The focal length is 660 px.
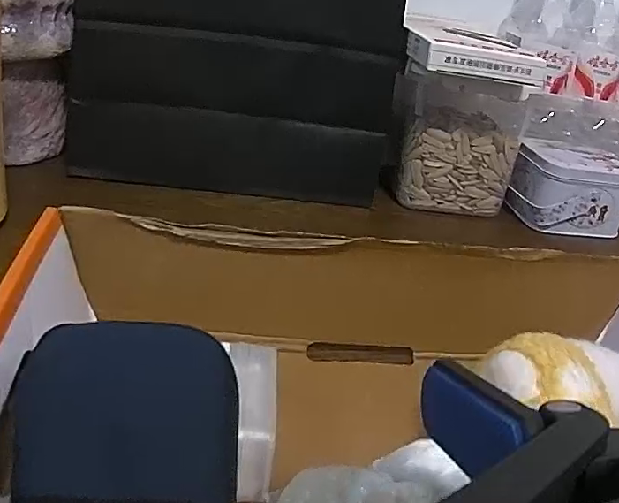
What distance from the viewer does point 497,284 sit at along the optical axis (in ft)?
1.109

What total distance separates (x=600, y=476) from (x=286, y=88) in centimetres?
43.6

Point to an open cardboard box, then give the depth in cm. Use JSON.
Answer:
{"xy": [351, 279], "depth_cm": 32.7}

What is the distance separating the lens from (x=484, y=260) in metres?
0.331

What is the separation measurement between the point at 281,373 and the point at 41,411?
5.97 inches

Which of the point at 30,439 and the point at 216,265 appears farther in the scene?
the point at 216,265

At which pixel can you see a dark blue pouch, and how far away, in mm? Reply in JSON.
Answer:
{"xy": [125, 425], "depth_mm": 191}

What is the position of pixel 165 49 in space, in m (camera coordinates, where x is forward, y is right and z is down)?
(0.471, -0.107, -0.153)

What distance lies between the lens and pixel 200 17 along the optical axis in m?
0.466

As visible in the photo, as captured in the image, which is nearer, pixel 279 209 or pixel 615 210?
pixel 279 209

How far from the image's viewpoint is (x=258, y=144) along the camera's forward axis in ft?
1.662

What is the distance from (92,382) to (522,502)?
0.512 feet

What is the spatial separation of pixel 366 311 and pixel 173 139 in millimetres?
242

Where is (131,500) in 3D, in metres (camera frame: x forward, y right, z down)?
(0.174, -0.049, 0.072)

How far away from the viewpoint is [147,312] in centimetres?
32.4

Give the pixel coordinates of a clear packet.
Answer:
[253,403]

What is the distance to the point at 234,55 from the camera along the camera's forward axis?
478 millimetres

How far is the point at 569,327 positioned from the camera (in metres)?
0.359

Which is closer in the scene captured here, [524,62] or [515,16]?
[524,62]

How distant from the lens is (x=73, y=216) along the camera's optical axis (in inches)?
11.61
